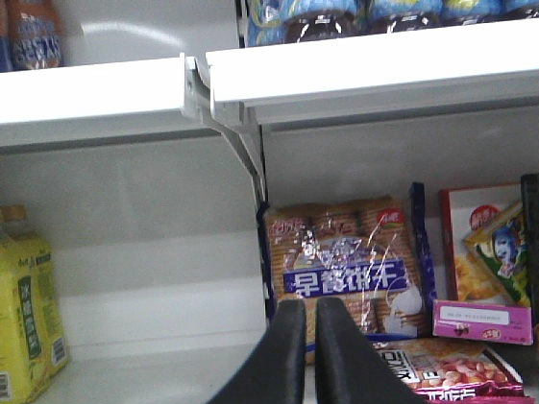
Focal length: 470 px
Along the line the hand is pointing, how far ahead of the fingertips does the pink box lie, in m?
0.275 m

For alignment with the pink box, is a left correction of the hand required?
No

